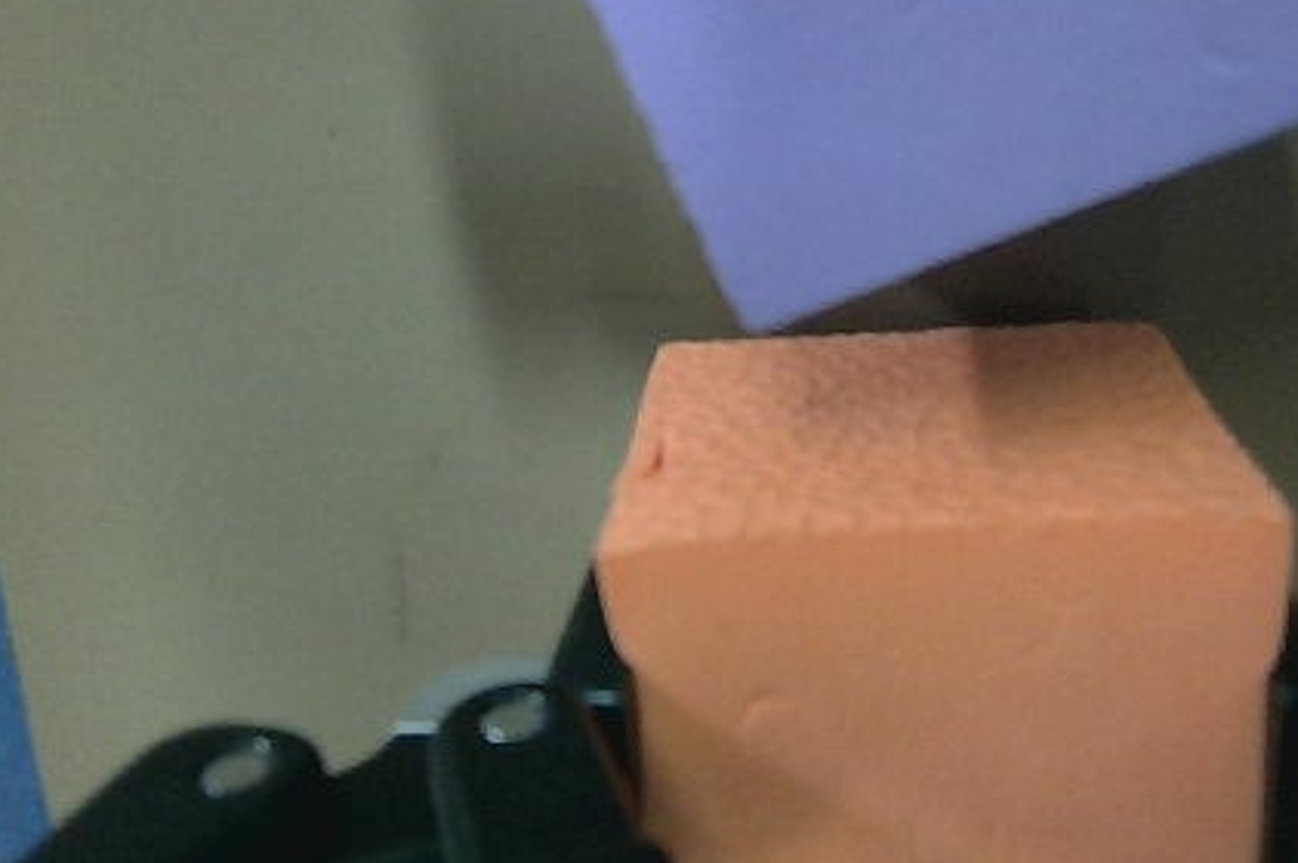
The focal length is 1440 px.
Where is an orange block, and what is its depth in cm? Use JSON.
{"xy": [951, 587], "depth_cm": 11.5}
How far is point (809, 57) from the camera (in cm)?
10.9
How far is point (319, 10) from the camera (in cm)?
17.1
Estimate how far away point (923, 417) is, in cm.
13.8
